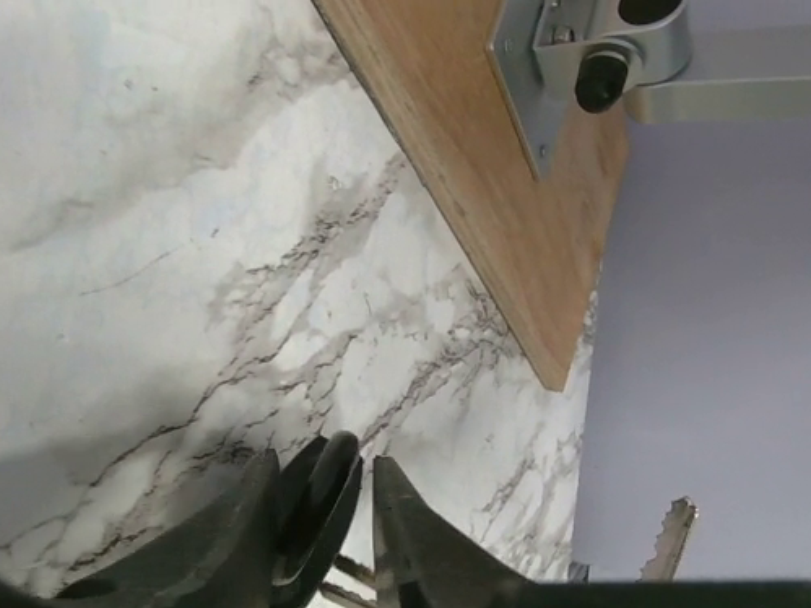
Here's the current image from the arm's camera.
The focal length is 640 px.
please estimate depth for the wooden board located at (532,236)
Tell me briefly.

I'd say 14.6 inches.

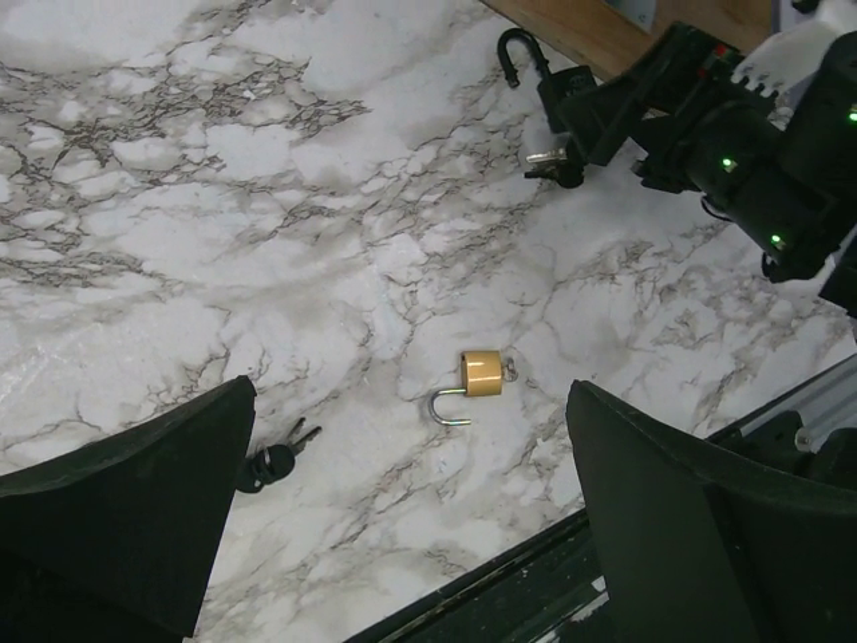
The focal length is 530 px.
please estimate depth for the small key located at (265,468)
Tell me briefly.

I'd say 13.3 inches.

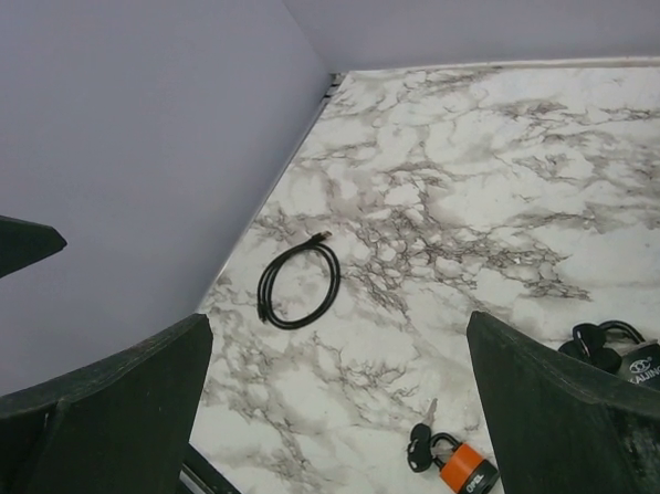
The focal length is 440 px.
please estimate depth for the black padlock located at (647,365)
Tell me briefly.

I'd say 14.9 inches.

